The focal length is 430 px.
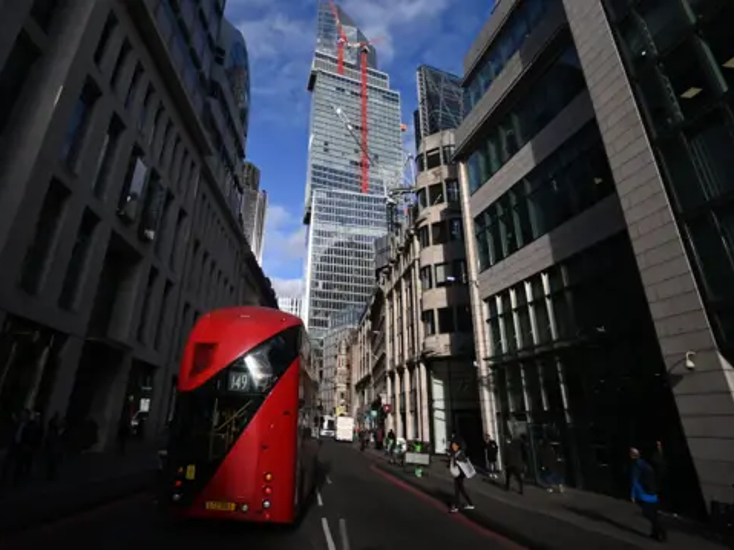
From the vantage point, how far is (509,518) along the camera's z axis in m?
10.6

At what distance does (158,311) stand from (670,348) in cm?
3006

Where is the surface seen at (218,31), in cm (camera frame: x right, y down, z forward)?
(-1439, -2348, 4054)

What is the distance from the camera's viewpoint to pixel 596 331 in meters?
15.1

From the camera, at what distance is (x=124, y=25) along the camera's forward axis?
914 inches

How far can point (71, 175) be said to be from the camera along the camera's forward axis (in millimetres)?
18724

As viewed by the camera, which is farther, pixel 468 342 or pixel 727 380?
pixel 468 342

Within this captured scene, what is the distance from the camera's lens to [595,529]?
9.73m

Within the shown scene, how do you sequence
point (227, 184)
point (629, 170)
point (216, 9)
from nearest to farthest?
point (629, 170)
point (216, 9)
point (227, 184)

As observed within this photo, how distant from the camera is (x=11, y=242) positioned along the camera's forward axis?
1502cm

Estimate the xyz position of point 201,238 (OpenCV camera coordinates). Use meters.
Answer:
(-15.69, -3.46, 39.62)

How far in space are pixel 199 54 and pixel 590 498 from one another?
39.4 m

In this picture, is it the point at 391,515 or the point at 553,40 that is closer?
the point at 391,515

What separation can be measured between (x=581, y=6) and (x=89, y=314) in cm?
2566

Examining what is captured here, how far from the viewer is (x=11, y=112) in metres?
16.0

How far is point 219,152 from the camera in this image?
45.0m

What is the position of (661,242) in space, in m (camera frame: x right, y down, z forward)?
(8.27, -0.90, 12.44)

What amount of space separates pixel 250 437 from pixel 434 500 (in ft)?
29.7

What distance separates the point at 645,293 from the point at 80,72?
23761 mm

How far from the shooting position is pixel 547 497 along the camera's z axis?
14551mm

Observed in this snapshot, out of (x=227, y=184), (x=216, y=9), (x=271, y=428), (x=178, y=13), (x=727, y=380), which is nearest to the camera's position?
(x=271, y=428)

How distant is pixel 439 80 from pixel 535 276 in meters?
64.7

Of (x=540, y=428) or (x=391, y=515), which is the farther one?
(x=540, y=428)
